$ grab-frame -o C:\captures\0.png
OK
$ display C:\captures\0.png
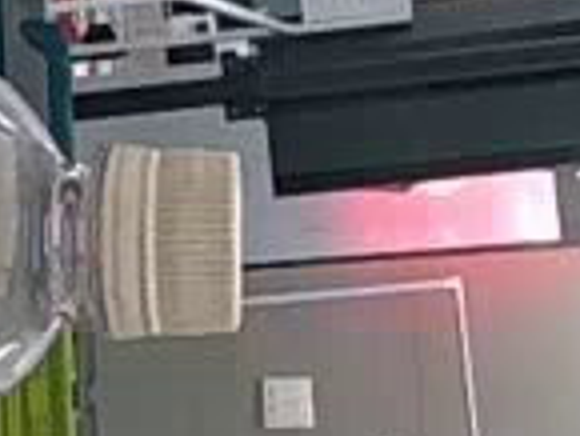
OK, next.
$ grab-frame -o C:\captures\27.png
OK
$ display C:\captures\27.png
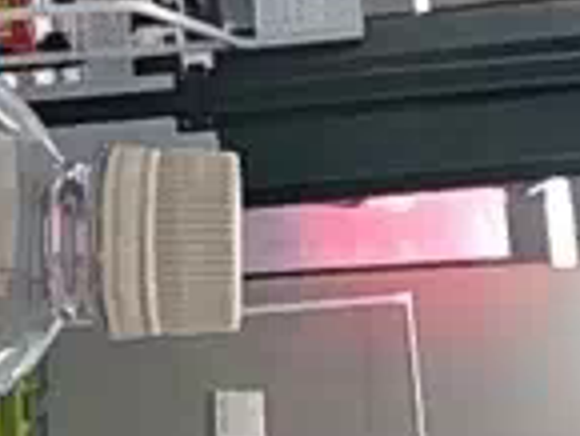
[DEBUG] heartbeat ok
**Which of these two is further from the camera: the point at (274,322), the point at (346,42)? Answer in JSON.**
{"estimate": "point at (274,322)"}

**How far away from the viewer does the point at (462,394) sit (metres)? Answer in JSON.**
{"estimate_m": 2.2}

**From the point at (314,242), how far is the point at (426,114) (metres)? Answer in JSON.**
{"estimate_m": 0.8}

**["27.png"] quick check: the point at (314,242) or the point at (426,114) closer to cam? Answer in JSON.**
{"estimate": "point at (426,114)"}

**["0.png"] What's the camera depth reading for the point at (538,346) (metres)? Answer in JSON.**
{"estimate_m": 2.2}

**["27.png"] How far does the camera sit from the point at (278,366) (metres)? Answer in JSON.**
{"estimate_m": 2.2}

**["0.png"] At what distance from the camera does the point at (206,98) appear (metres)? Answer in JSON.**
{"estimate_m": 1.5}

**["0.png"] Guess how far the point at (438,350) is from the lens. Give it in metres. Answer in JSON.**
{"estimate_m": 2.2}

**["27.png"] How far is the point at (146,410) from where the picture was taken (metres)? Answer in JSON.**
{"estimate_m": 2.2}

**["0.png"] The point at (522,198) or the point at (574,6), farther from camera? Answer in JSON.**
{"estimate": "point at (522,198)"}

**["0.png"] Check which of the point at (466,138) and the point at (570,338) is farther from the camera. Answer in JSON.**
{"estimate": "point at (570,338)"}

